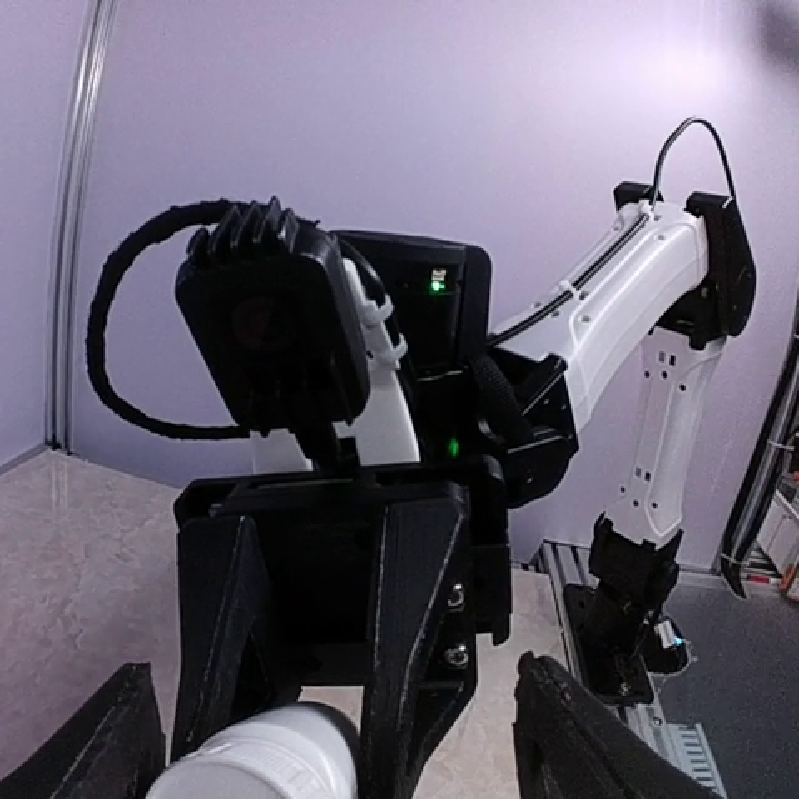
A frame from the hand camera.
Input: What's the horizontal offset of the white cap located at column 290, row 753 from the tool tip in this view (inches)?
Output: 0.3 inches to the left, roughly.
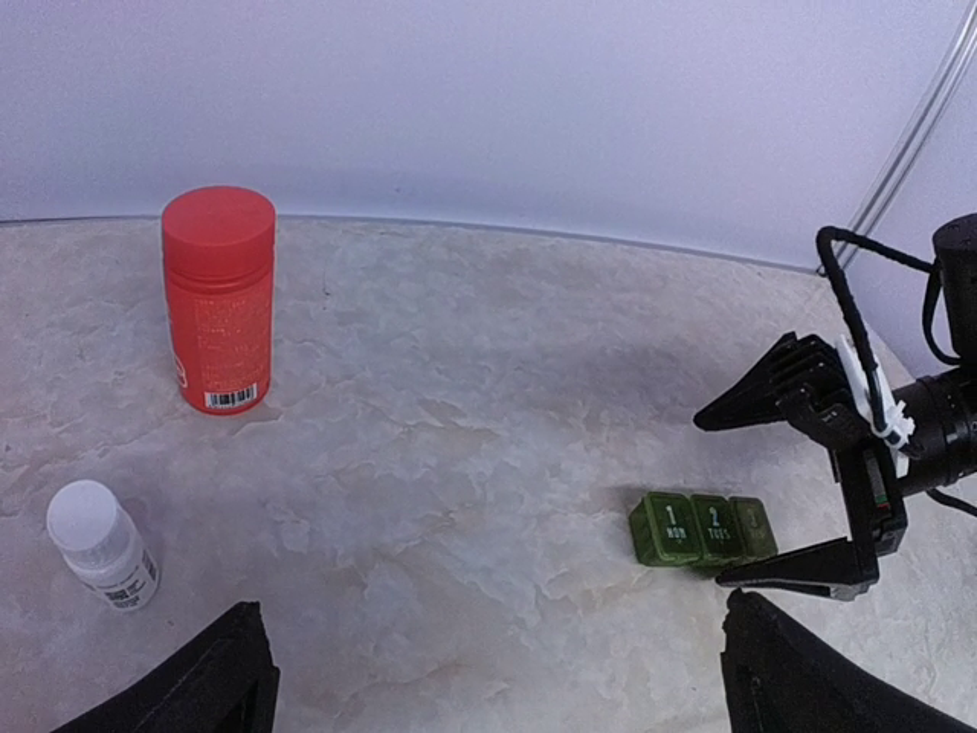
Input: What's the horizontal offset of the bottle located at column 96, row 535 from the tool tip in this view (inches)?
Output: 5.3 inches to the left, roughly.
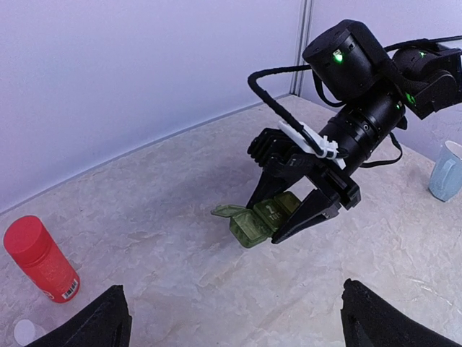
Input: What's the horizontal offset of the red bottle located at column 29, row 243 from the tool tip in this view (inches)?
Output: 7.6 inches to the left, roughly.
